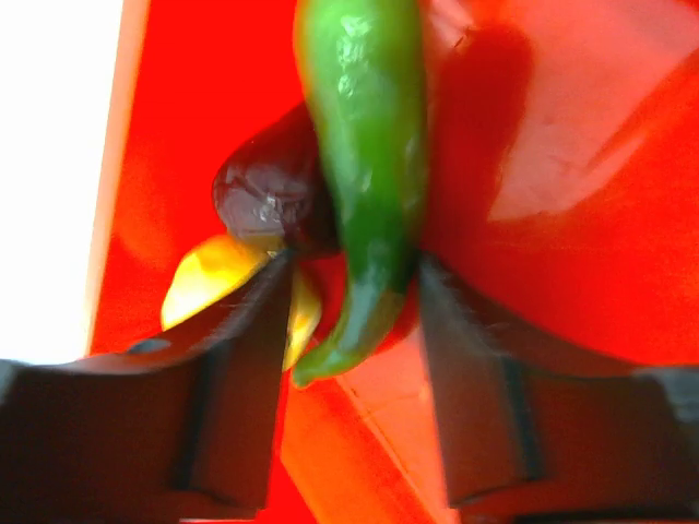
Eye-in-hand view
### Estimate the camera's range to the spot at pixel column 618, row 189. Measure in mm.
119 mm

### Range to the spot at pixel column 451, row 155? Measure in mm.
139 mm

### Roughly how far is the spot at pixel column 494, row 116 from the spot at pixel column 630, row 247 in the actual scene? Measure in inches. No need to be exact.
2 in

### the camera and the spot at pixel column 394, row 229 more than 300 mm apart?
no

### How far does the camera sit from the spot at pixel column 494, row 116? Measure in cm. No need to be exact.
13 cm

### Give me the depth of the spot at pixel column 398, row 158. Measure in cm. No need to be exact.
11 cm

